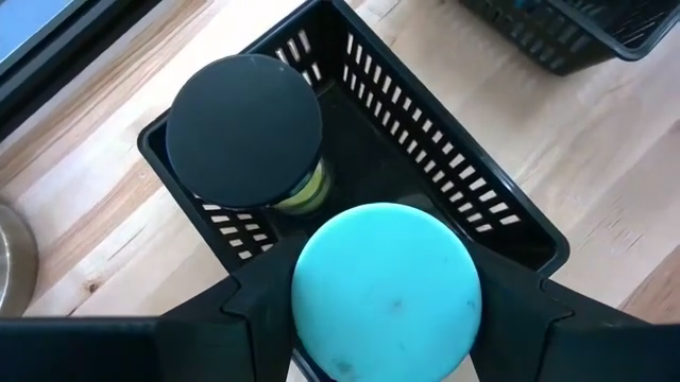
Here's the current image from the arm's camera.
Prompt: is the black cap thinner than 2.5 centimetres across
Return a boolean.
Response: False

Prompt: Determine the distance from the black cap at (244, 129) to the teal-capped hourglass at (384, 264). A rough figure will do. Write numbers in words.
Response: Five centimetres

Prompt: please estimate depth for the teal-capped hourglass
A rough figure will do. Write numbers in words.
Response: Eight centimetres

